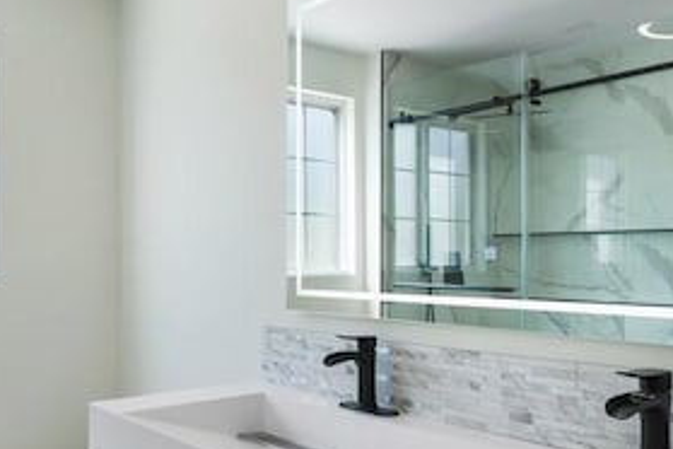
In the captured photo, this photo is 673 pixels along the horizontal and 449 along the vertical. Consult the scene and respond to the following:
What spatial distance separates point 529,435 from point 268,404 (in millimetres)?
715

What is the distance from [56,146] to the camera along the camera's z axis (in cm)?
252

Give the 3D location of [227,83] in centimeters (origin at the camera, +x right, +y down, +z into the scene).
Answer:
(-34, -43, 216)

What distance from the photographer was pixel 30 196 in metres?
2.43

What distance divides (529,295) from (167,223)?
139 cm

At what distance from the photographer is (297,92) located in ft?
6.30

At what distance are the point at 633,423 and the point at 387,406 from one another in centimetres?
55

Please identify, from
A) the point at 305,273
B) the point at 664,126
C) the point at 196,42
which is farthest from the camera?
the point at 196,42

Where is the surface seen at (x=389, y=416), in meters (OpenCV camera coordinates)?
(0.11, 0.43, 1.54)

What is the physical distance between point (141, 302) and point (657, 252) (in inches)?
71.2

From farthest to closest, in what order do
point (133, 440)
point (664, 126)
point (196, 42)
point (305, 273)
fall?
point (196, 42) → point (305, 273) → point (133, 440) → point (664, 126)

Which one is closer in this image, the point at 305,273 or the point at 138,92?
the point at 305,273

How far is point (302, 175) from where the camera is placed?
1899 millimetres

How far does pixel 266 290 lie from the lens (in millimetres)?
1986

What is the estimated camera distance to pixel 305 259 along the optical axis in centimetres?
188

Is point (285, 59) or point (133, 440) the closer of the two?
point (133, 440)

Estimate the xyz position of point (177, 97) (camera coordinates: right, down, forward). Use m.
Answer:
(-0.55, -0.42, 2.37)

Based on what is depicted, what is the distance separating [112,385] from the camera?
8.56 ft

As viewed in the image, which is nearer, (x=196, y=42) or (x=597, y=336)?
(x=597, y=336)

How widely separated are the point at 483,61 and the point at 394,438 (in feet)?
2.66

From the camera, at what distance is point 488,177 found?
4.96ft

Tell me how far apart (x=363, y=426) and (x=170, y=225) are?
1.16 m

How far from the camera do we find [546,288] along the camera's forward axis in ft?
4.54
